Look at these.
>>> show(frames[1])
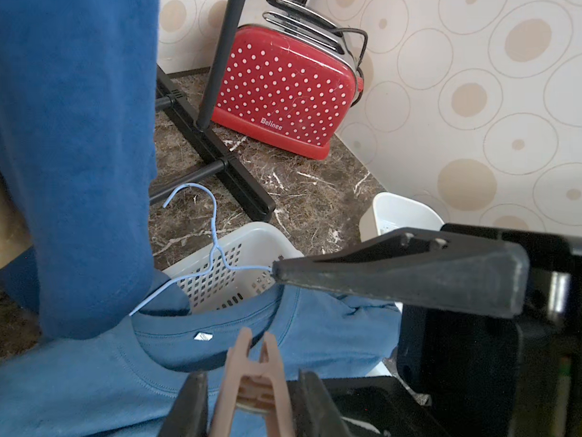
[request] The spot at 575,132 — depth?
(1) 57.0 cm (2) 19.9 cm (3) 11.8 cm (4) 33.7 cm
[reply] 1
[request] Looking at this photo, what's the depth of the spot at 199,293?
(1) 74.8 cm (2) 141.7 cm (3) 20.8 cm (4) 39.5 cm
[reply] 4
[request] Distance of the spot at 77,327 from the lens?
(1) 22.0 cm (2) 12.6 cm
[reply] 2
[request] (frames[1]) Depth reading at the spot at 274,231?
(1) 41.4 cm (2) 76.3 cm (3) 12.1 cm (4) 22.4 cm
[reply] 1
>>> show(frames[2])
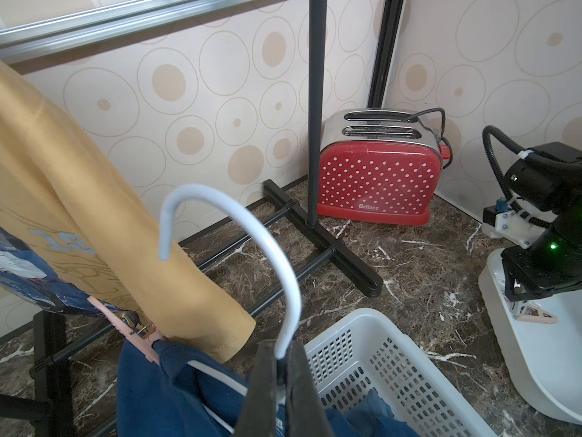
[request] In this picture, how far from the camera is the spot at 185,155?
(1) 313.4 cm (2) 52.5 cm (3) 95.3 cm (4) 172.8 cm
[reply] 2
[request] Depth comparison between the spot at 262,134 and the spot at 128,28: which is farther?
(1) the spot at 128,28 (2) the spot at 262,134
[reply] 2
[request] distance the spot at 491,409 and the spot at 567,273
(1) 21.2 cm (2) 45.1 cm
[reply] 1
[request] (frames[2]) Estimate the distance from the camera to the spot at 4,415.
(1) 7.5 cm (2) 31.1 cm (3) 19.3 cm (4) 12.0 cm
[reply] 2
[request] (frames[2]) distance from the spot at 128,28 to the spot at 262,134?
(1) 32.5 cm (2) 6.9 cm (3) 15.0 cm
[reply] 1
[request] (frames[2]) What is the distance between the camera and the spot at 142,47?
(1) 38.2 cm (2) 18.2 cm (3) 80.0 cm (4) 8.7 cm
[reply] 1
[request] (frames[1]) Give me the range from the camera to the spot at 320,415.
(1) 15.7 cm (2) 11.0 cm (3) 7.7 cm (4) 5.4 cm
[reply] 3
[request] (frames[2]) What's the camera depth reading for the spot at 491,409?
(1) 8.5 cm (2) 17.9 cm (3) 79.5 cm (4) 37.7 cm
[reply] 4
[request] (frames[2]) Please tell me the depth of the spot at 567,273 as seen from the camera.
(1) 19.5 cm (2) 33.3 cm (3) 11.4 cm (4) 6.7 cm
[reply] 2
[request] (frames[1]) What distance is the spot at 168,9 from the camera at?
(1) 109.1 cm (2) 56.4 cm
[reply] 2
